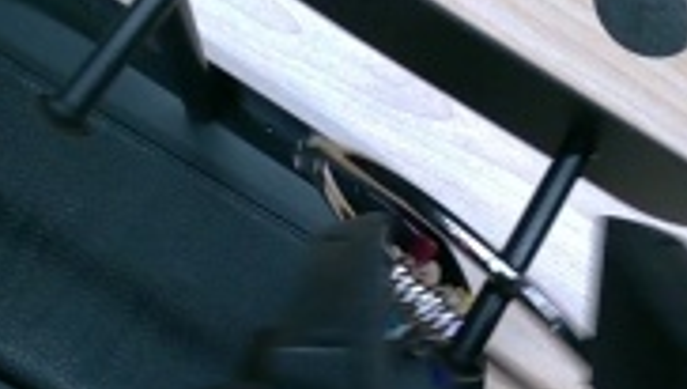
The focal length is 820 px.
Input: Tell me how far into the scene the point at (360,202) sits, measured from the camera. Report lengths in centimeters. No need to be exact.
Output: 31cm
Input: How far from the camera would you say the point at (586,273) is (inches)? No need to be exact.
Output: 12in
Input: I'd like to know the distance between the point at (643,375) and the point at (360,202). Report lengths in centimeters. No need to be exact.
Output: 22cm
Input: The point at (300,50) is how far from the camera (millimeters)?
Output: 326mm
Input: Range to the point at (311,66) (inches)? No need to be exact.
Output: 13in
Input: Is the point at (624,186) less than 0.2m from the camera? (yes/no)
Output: yes
